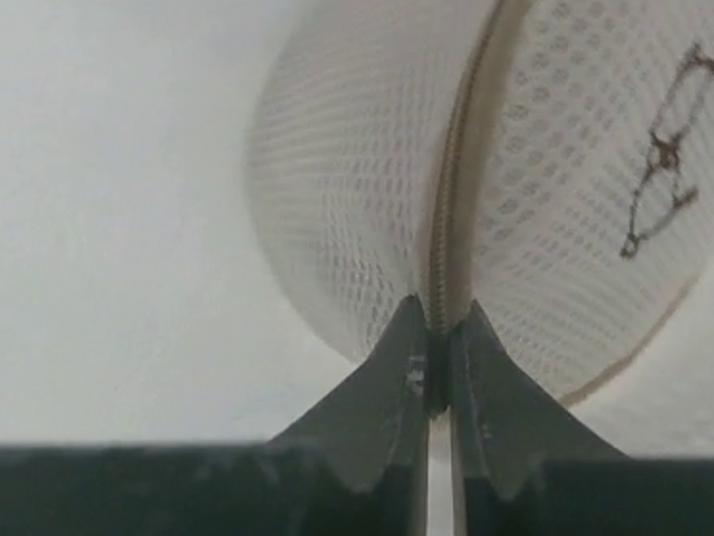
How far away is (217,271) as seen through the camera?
0.336m

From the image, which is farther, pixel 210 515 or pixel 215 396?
pixel 215 396

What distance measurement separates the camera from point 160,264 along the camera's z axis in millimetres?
338

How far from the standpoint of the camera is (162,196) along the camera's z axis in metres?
0.337

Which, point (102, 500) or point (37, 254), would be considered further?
point (37, 254)

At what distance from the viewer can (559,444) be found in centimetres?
7.8

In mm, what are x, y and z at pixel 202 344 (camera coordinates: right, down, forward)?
(-66, 33, 338)

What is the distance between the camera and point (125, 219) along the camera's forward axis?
0.339 meters

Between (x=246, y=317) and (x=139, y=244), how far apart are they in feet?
0.186

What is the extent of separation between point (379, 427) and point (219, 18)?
282mm

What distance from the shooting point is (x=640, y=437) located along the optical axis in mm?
318

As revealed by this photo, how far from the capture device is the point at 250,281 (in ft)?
1.097

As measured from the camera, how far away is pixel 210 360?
33.8 cm

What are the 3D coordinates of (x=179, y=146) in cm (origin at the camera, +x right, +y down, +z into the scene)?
(-7.6, -5.3, 33.5)

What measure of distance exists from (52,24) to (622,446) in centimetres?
31.0

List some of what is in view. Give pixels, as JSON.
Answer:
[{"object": "laundry bag", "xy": [599, 170]}]

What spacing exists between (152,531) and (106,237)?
0.323 metres
